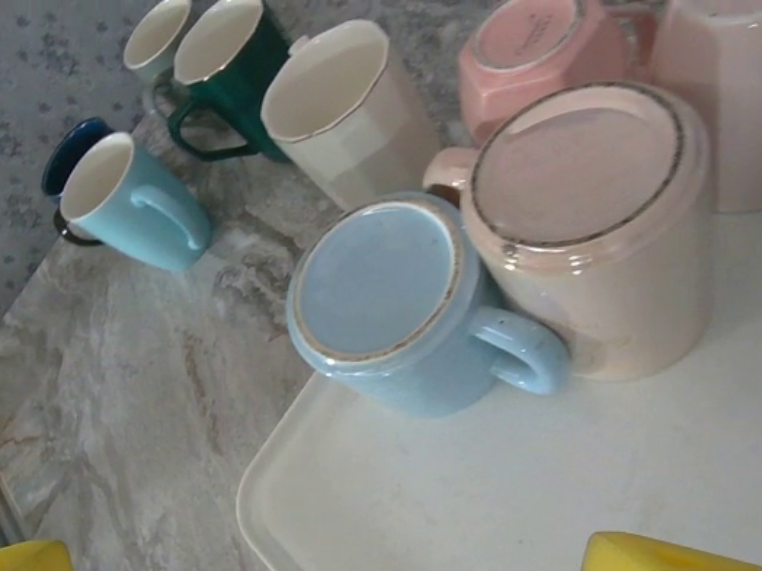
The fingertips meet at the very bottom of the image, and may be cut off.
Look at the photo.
The camera is separated from the cream mug at 586,196 by 0.197 meters.
Between the handle at 531,363 and the dark green mug at 230,57, my fingertips are closest to the handle.
Compared with the fingertips, the cream mug at 586,196 sits off to the side by 0.092 meters right.
Aligning the fingers with the cream mug at 586,196, as seen in the wrist camera, takes a vertical move of 0.036 meters up.
